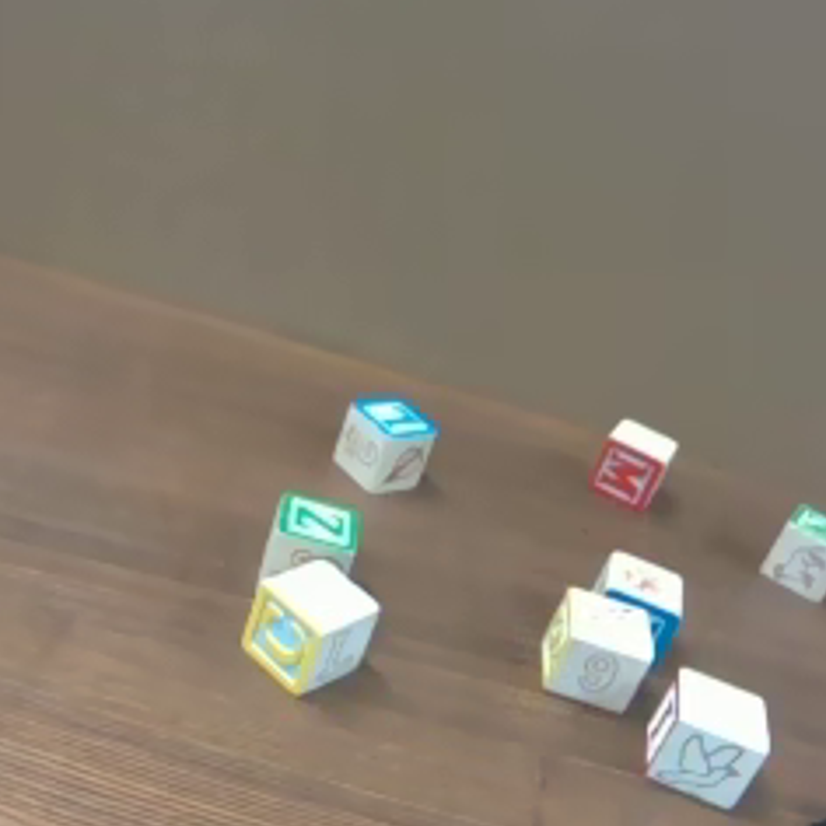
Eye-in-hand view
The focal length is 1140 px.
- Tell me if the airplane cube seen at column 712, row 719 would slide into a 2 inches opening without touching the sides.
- Yes
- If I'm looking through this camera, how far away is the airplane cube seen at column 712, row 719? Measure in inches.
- I'd say 14.8 inches.
